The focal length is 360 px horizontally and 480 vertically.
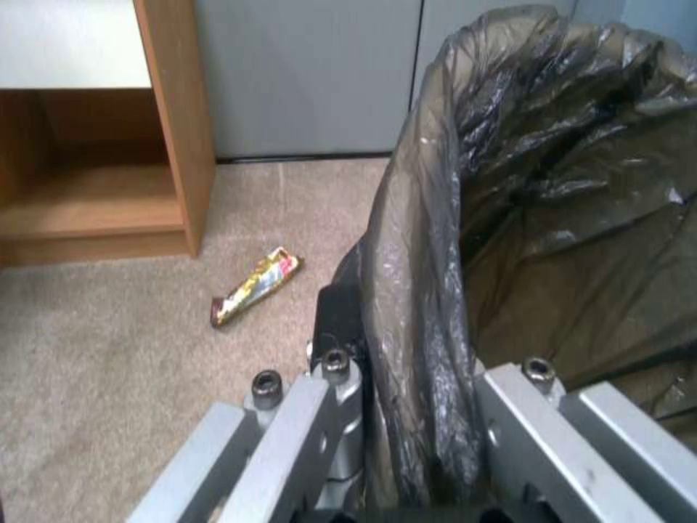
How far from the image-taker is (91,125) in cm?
88.3

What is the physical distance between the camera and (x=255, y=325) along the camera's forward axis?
0.671 meters

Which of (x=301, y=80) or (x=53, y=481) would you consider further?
(x=301, y=80)

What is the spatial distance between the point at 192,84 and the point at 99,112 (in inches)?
11.69

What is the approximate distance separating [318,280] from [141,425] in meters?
0.364

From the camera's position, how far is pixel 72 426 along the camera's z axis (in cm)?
53.2

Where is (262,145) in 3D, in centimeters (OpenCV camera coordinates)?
(-23.9, -24.7, 99.2)

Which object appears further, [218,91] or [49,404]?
[218,91]

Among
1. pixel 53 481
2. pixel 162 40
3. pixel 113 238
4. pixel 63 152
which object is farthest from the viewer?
pixel 63 152

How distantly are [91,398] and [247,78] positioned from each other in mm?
625

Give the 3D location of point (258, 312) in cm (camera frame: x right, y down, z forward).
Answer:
(-17.4, 7.0, 69.1)

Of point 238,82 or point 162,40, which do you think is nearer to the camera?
point 162,40

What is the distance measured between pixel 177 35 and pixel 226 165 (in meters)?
0.351

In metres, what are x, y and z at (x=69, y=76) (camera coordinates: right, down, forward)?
(-0.417, -0.210, 0.528)

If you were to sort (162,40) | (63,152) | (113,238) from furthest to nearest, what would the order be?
(63,152) → (113,238) → (162,40)

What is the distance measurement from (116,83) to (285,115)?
458mm

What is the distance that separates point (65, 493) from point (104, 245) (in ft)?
1.269

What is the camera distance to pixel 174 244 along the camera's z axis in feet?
2.494

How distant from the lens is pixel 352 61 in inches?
35.62

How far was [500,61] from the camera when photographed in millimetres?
154

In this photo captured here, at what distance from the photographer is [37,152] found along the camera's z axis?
81.8cm

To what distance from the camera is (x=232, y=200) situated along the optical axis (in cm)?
89.9

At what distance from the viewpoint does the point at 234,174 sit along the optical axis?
0.966m
